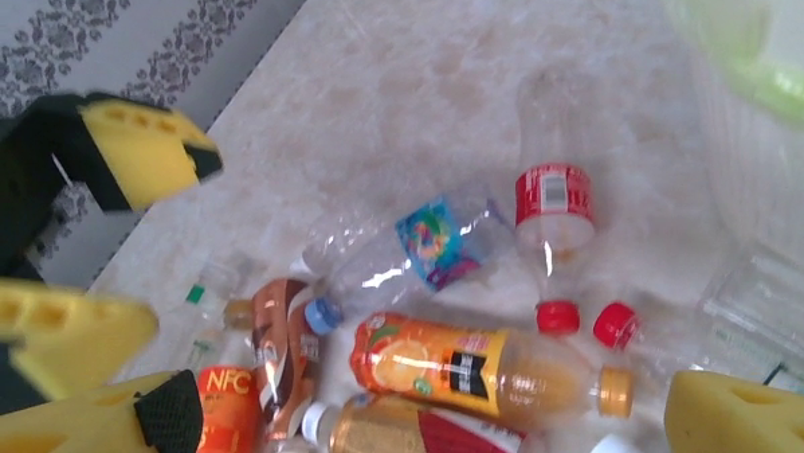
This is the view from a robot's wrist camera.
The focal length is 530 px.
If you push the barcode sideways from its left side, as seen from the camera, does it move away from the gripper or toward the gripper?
away from the gripper
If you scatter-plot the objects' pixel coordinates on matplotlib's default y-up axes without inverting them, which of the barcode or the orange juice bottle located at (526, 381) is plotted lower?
the barcode
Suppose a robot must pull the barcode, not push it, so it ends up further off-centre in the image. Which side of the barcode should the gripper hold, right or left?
right
